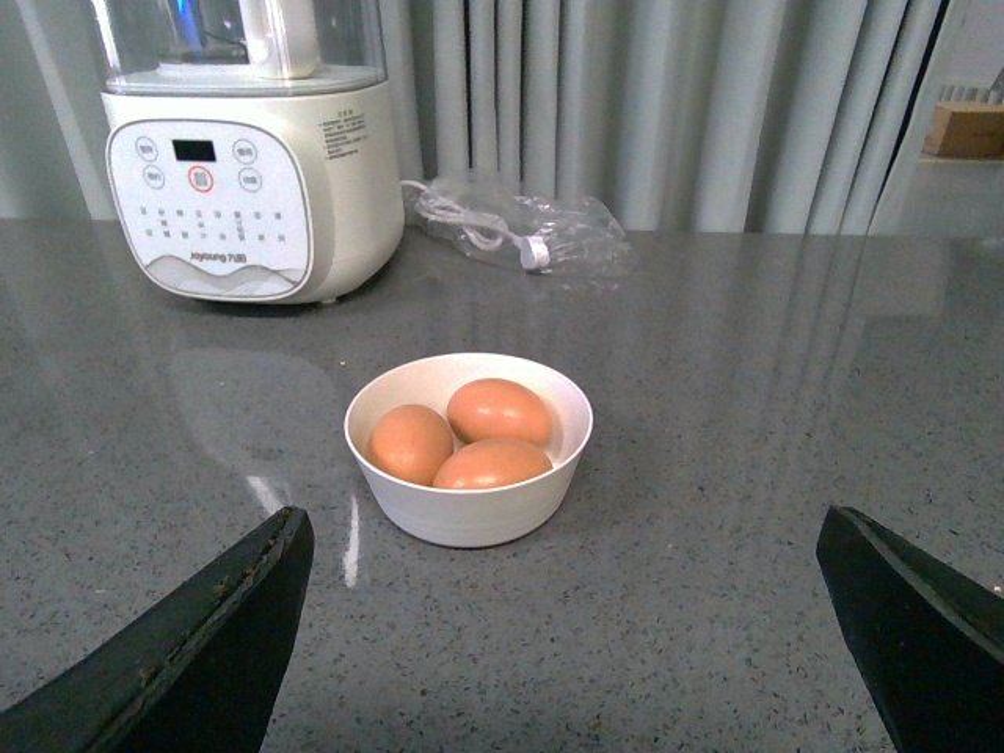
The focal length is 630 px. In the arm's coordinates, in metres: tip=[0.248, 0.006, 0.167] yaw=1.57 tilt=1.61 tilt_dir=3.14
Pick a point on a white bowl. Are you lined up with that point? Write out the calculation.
White bowl: pixel (468, 509)
Spot straight below the gripper: below the image
Gap right in the image ≈ -0.025 m
Gap up in the image ≈ 0.128 m
Image right, in the arm's axes = (cos(yaw), sin(yaw)) = (cos(1.57), sin(1.57)) = (0.001, 1.000)
Image up, in the arm's axes = (-sin(yaw), cos(yaw)) = (-1.000, 0.001)
Move = gap right * image right + gap up * image up = -0.025 * (0.001, 1.000) + 0.128 * (-1.000, 0.001) = (-0.128, -0.025) m
New position = tip + move = (0.248, 0.006) + (-0.128, -0.025) = (0.120, -0.019) m
Length of the move = sqrt((-0.128)^2 + (-0.025)^2) = 0.130 m
Lined up (within 0.02 m)? 0.130 >= 0.02, so no
